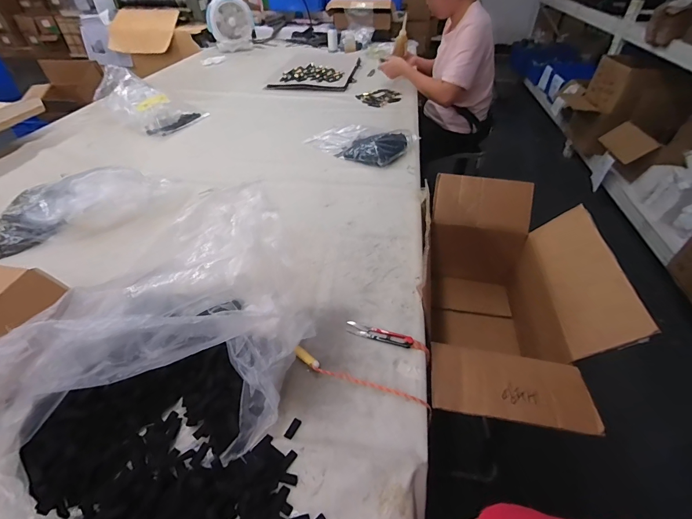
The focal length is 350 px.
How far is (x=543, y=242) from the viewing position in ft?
2.60

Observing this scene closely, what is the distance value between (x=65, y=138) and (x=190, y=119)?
0.38 meters

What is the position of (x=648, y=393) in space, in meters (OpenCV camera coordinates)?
(1.107, 0.491, 1.266)

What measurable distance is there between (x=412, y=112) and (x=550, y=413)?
1.09m

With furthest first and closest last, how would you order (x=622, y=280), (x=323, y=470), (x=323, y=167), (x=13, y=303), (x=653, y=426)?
(x=653, y=426) > (x=323, y=167) > (x=622, y=280) > (x=13, y=303) > (x=323, y=470)

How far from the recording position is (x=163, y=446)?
15.81 inches

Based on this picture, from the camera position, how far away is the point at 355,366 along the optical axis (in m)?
0.50

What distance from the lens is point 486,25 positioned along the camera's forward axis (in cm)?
138.5

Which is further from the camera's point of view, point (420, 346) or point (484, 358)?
point (484, 358)

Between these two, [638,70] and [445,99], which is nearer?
[445,99]

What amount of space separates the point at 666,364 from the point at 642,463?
1.197 feet

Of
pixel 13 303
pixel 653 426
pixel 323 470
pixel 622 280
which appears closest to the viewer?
pixel 323 470

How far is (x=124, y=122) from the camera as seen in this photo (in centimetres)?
113.2

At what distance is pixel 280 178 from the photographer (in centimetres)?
90.8

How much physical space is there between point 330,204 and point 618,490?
1.21m

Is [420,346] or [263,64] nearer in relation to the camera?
[420,346]

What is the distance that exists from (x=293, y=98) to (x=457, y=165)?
90.1 cm

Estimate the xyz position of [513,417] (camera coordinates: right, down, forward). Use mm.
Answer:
(246, 231, 507)

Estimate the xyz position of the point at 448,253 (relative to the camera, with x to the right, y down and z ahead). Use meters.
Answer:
(0.274, -0.016, 0.927)

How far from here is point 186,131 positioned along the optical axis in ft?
3.95

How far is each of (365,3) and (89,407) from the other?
2.60 meters

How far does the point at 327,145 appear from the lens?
3.583 feet

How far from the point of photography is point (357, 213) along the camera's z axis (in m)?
0.77
